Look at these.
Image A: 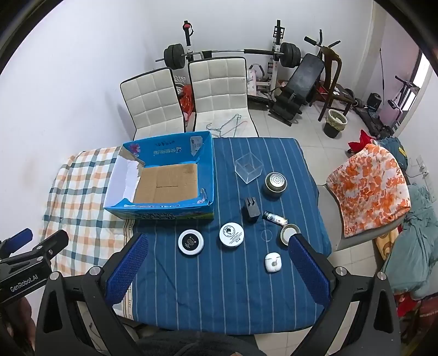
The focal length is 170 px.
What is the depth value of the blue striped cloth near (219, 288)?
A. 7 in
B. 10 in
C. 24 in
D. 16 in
D.
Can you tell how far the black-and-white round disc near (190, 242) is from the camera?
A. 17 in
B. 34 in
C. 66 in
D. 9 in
A.
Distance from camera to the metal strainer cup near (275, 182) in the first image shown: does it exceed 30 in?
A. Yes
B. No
B.
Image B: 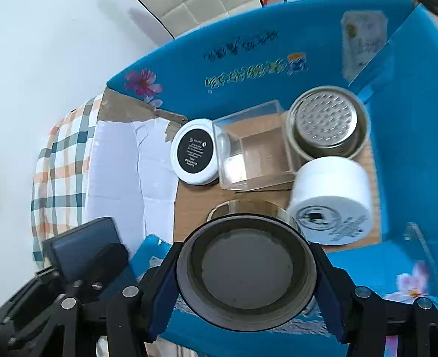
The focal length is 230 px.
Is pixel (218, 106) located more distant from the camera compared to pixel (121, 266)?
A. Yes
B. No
A.
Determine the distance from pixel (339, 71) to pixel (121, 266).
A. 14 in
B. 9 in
B.
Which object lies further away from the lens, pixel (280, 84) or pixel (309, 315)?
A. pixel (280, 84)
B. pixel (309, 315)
A.
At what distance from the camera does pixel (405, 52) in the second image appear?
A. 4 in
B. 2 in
A.
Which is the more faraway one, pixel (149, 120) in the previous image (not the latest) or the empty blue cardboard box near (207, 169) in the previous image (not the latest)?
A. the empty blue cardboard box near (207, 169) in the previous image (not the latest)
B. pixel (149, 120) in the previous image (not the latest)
B.
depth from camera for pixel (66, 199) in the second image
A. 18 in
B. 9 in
A.
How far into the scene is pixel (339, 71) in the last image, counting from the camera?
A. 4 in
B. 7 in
B.
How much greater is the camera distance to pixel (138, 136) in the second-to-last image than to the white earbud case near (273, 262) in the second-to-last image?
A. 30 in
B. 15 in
A.
